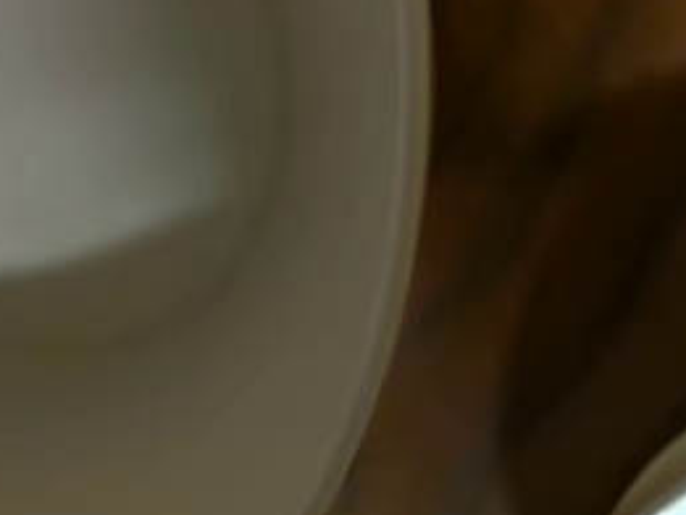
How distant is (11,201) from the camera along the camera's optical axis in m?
0.161

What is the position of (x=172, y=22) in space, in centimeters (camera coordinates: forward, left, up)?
(14.6, 2.6, 3.7)

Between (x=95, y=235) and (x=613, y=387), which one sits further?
(x=95, y=235)

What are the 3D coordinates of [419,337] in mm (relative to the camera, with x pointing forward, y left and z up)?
(144, -13, -14)

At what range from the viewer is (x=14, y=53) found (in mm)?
156

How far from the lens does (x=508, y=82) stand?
0.133 meters

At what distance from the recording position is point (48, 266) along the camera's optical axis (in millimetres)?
160

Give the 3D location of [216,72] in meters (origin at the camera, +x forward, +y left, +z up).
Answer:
(0.145, 0.019, 0.029)

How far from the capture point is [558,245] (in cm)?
13.4

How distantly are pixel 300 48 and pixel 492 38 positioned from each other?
29mm

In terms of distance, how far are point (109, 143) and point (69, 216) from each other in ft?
0.050

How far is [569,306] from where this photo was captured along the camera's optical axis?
0.444ft

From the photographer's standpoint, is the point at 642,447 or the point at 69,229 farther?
the point at 69,229

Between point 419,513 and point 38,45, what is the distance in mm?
101

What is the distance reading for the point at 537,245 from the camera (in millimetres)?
136

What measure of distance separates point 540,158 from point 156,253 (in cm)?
6.6

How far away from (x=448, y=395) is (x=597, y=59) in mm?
60

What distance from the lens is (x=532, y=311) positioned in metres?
0.137

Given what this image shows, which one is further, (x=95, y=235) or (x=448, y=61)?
(x=95, y=235)

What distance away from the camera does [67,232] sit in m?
0.158

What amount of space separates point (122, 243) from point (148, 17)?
37 mm
